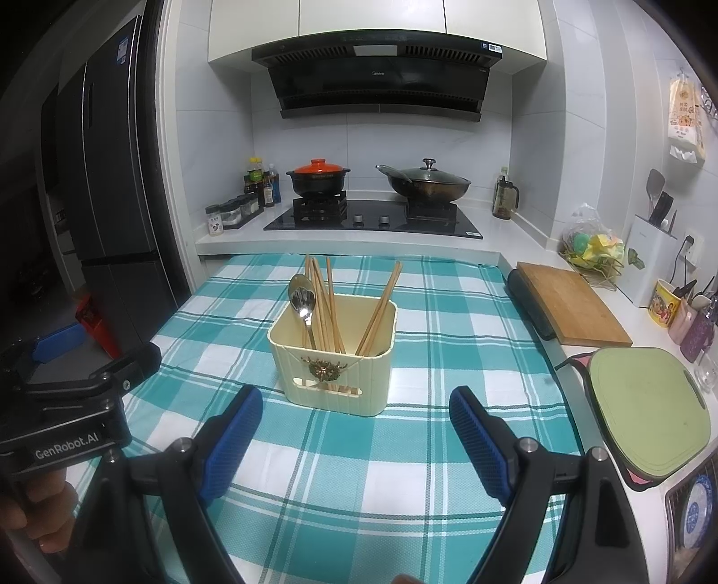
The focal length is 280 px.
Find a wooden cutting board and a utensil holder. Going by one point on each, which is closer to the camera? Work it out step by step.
Wooden cutting board: pixel (579, 317), depth ≈ 42.1 cm
Utensil holder: pixel (325, 380), depth ≈ 34.4 cm
Comparison: 34.4 < 42.1
Closer: utensil holder
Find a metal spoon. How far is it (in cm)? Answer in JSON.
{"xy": [303, 298], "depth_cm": 40.1}
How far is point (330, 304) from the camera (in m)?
0.41
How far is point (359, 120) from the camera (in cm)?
103.6
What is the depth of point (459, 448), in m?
0.32
